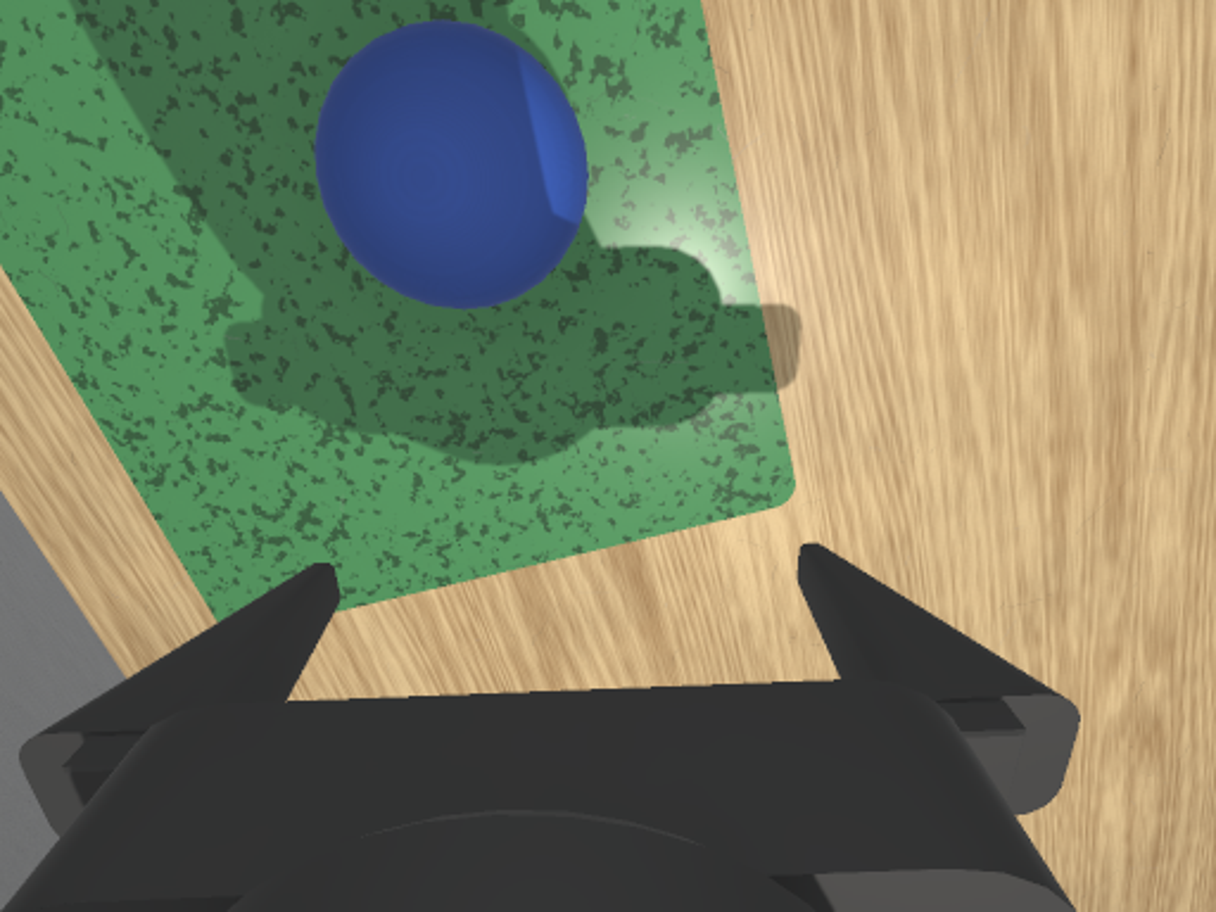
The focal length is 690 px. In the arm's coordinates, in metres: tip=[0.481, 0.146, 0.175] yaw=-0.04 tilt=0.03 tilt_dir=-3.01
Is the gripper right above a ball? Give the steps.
Ball: pixel (452, 165)
Spot straight below the gripper: (588, 415)
Offset right in the picture ≈ -0.021 m
Offset up in the picture ≈ 0.080 m
Picture right, in the arm's axes = (cos(yaw), sin(yaw)) = (cos(-0.04), sin(-0.04)) = (0.999, -0.040)
Picture up, in the arm's axes = (-sin(yaw), cos(yaw)) = (0.040, 0.999)
Move = offset right · picture right + offset up · picture up = -0.021 · (0.999, -0.040) + 0.080 · (0.040, 0.999) = (-0.018, 0.081) m
Target = tip + move = (0.481, 0.146) + (-0.018, 0.081) = (0.463, 0.227) m
Distance to move = √((-0.018)² + 0.081²) = 0.083 m
Lined up (within 0.02 m)? 0.083 ≥ 0.02, so no
